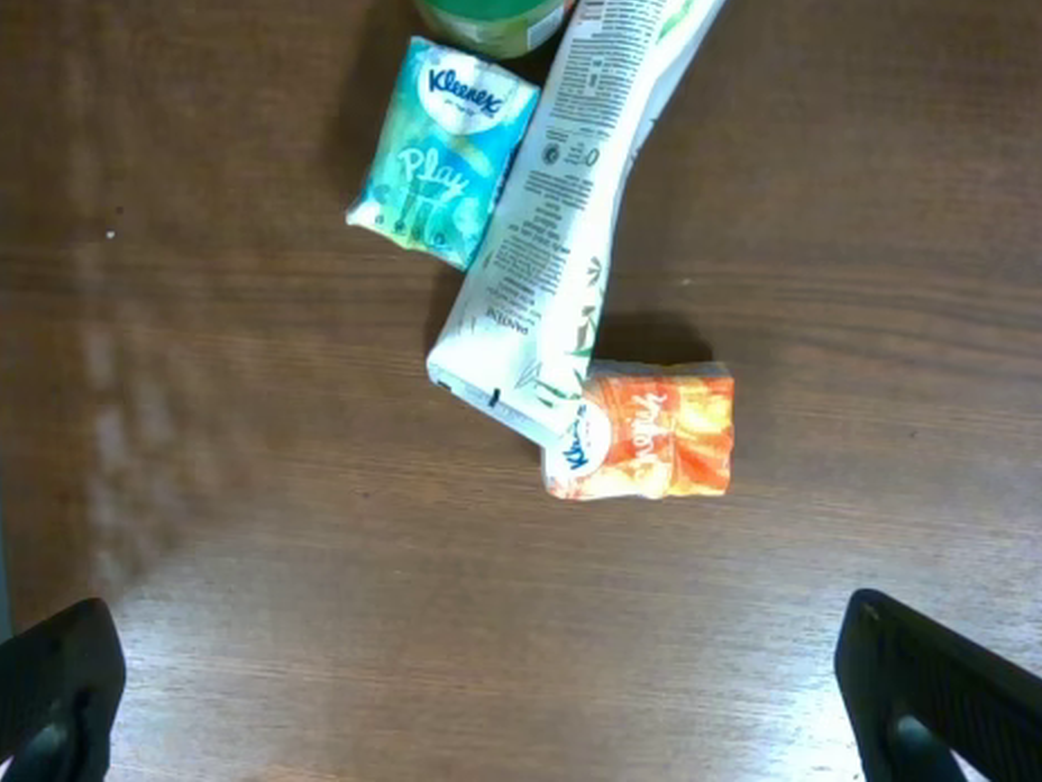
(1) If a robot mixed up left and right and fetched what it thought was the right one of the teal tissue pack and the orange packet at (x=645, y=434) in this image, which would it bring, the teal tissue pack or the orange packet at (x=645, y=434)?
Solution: the teal tissue pack
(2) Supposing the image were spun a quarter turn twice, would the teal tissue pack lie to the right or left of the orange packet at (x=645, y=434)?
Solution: right
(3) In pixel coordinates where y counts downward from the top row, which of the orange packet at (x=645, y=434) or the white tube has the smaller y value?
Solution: the white tube
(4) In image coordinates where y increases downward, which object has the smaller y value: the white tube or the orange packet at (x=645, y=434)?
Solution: the white tube
